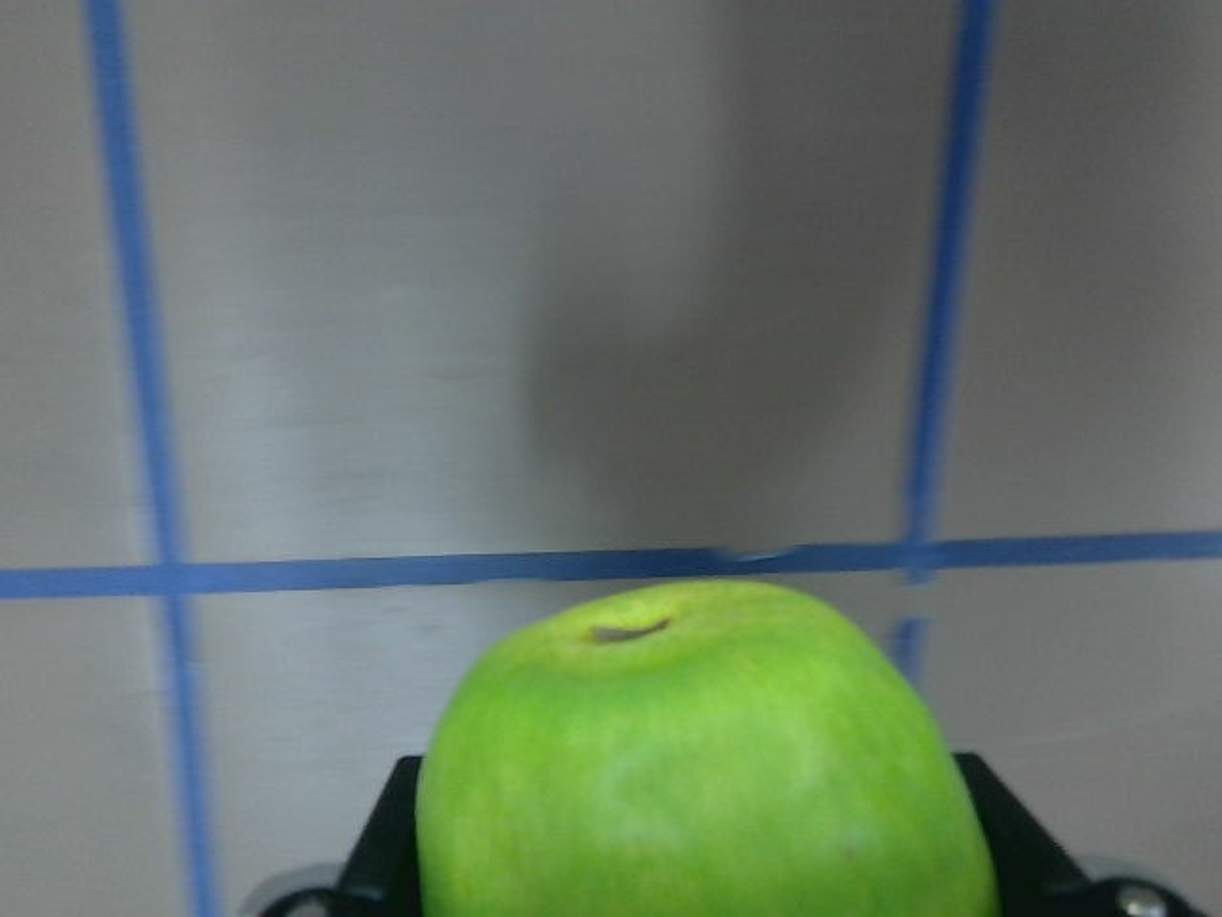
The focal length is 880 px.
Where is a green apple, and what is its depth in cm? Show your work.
Location: (676, 749)
Endpoints: (428, 748), (948, 748)
Size in pixels = 948 - 428 = 520 px
Physical size: about 10.1 cm
Distance from the camera = focal length * physical size / size in pixels = 880 * 10.1 / 520 = 17.1 cm
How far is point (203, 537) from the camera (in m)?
0.282
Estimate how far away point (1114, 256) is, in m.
0.278
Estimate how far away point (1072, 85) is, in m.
0.264
